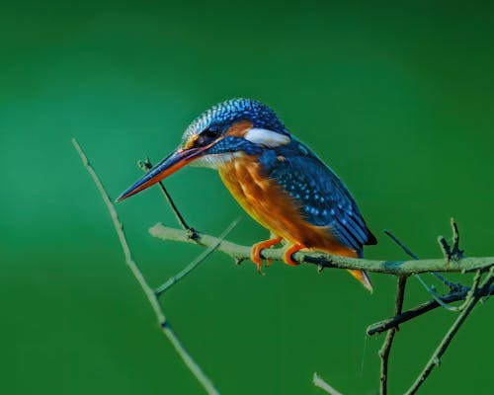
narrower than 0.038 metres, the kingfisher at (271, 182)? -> No.
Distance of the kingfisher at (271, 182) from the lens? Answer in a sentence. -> The distance between the lens and the kingfisher at (271, 182) is 45.3 centimetres.
